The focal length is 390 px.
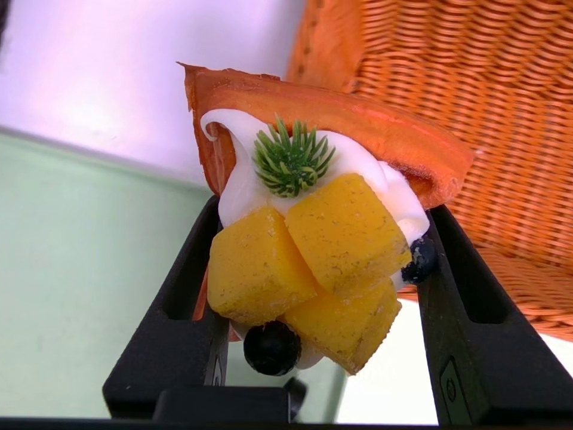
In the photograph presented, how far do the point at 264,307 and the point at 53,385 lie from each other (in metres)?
0.277

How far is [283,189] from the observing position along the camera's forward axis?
9.0 centimetres

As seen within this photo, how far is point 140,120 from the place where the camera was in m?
0.294

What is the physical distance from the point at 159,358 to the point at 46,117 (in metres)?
0.289

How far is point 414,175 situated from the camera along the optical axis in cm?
10.7

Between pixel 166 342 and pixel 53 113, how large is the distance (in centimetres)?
28.5

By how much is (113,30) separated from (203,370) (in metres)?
0.310

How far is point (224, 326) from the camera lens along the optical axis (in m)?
0.092

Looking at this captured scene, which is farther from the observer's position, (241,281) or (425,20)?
(425,20)

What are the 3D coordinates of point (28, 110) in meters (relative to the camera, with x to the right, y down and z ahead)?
(-0.199, -0.081, 0.296)

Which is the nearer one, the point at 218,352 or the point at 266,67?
the point at 218,352

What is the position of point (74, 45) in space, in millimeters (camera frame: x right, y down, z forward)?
(-166, -133, 300)

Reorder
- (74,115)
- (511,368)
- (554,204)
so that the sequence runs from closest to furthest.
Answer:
(511,368) → (554,204) → (74,115)

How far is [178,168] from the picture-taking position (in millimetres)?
290

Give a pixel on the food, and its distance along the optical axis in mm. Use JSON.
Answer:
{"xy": [312, 251], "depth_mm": 80}

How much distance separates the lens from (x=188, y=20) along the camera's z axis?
30.1cm

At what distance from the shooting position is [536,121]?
0.894ft

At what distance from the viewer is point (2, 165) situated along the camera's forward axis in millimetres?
291
